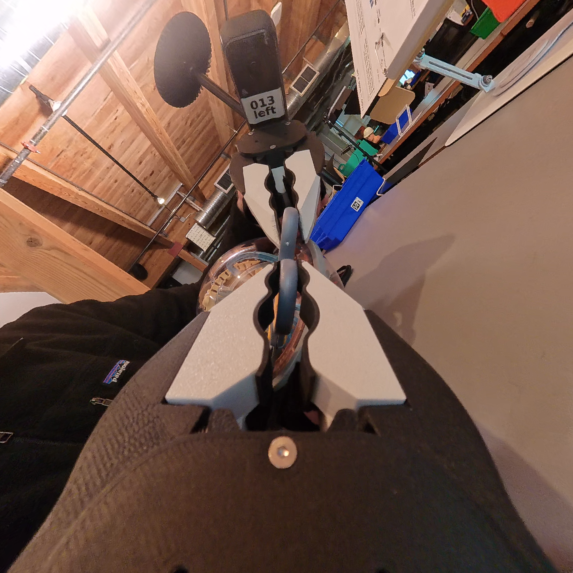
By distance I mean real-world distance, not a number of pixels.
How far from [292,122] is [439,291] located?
225 millimetres

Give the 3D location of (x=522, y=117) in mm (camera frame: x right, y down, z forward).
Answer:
(281, -202, 286)

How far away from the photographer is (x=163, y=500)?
0.141 feet

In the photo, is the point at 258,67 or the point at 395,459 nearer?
the point at 395,459

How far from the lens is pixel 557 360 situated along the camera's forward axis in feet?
0.375

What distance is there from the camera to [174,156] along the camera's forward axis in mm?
3561

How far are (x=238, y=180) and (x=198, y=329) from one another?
0.594 feet

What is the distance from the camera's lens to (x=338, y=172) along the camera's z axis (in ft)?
11.059

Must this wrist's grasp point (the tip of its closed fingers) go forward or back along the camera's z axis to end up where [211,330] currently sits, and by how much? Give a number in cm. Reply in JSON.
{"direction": "back", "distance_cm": 6.9}

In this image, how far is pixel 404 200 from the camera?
18.99 inches

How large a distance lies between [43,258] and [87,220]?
3344 millimetres

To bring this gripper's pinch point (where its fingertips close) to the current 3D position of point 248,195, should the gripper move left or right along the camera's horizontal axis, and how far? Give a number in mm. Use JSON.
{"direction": "left", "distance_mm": 33}

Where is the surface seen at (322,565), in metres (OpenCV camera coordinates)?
(0.006, 0.043, 0.037)

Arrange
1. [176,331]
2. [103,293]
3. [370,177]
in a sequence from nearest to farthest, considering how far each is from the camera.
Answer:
1. [176,331]
2. [370,177]
3. [103,293]

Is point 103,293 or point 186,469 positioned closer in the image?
point 186,469

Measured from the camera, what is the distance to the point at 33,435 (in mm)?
210

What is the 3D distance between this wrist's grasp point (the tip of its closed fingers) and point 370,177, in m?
0.798

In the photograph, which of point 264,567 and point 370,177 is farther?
point 370,177

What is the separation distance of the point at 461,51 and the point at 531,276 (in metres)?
4.536

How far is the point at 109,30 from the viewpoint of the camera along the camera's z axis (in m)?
2.217

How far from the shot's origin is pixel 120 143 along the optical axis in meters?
3.124

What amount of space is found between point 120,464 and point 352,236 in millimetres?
717

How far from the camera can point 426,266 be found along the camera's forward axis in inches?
10.32

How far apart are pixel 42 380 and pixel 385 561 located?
1.136 ft

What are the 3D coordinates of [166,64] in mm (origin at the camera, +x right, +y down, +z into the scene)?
(-582, -1073, 1164)

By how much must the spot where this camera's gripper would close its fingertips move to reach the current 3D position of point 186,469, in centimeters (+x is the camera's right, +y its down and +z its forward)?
(-2.0, 5.0, -10.6)

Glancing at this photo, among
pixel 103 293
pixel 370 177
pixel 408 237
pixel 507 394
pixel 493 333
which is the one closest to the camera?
pixel 507 394
